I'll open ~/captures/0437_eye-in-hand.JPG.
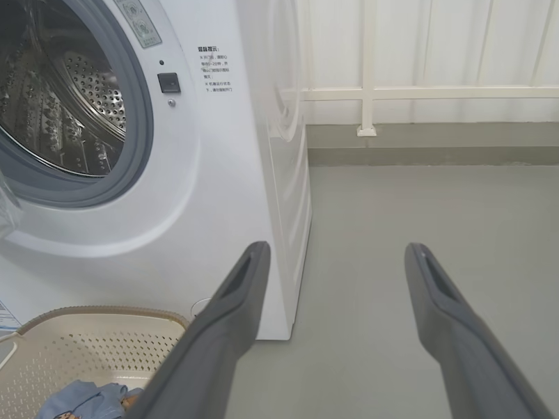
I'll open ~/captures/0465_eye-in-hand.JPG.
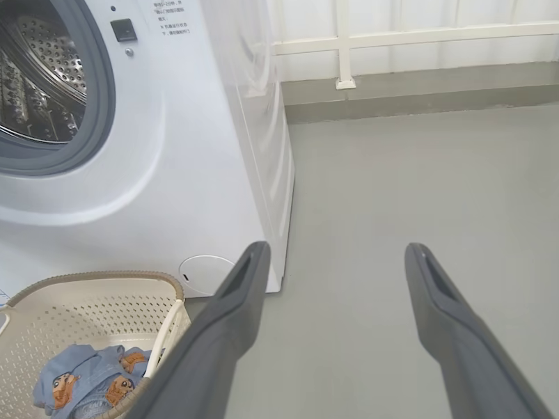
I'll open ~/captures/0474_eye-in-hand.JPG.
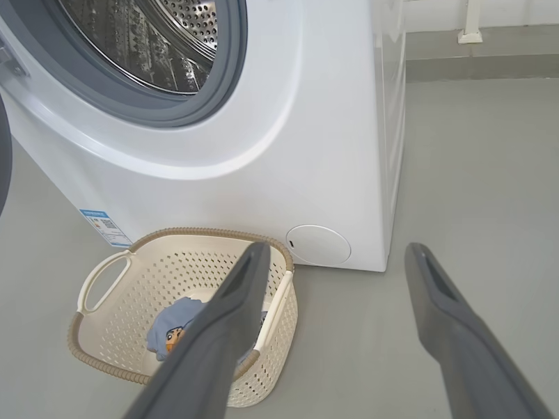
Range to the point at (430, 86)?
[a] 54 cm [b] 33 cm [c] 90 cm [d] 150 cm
c
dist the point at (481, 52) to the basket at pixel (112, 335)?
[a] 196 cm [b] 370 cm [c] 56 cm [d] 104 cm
d
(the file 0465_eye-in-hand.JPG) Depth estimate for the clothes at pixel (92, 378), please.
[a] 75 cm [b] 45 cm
b
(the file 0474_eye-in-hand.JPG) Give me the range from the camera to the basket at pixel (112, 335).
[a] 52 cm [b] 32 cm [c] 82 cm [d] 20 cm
a
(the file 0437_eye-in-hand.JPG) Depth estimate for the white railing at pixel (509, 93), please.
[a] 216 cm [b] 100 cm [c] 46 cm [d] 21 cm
b
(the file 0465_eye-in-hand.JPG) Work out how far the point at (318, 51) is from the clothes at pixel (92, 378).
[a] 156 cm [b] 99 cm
b
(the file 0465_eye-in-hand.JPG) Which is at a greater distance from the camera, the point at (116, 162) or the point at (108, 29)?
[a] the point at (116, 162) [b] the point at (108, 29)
a
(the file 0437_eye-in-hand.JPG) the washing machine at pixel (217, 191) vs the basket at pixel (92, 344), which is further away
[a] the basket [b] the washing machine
a
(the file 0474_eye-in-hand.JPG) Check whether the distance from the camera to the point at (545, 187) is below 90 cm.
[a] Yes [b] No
a
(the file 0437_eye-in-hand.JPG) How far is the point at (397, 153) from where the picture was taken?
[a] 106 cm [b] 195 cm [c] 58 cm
a
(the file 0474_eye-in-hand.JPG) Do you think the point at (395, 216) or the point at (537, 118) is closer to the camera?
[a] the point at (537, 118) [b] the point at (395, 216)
b
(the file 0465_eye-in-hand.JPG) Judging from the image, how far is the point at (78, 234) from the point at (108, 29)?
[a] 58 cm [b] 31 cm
b
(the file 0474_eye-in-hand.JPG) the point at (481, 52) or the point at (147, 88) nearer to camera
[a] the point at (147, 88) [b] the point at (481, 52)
a
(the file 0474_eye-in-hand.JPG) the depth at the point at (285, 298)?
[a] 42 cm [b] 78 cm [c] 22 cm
a
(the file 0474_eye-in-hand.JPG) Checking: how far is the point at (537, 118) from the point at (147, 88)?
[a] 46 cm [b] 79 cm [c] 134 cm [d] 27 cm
b
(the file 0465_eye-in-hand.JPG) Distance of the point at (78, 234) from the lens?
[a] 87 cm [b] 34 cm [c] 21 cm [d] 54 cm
d
